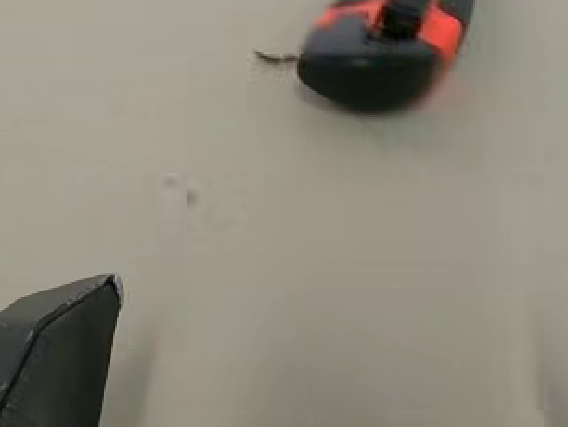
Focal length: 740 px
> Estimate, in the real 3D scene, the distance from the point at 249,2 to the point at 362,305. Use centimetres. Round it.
11
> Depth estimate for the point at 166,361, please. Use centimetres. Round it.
12
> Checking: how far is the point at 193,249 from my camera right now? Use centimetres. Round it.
14
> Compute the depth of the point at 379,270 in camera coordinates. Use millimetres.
140
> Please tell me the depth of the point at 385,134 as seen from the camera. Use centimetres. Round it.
17
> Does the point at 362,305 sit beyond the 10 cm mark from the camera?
yes
